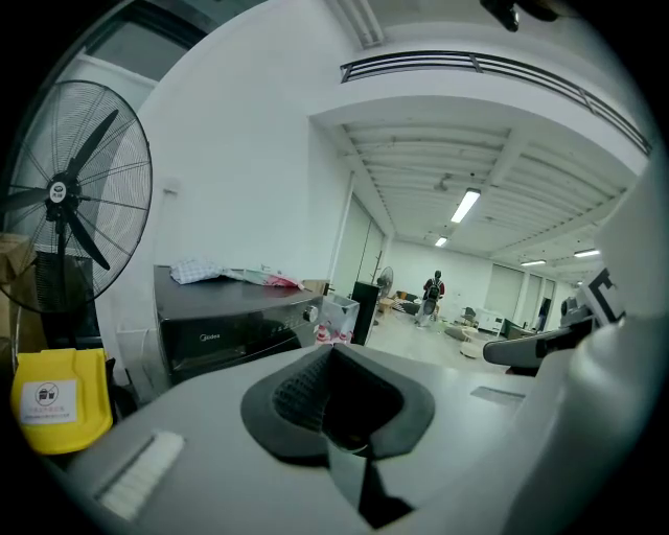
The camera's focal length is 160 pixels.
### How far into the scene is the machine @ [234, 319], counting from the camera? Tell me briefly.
Maybe 0.33 metres.

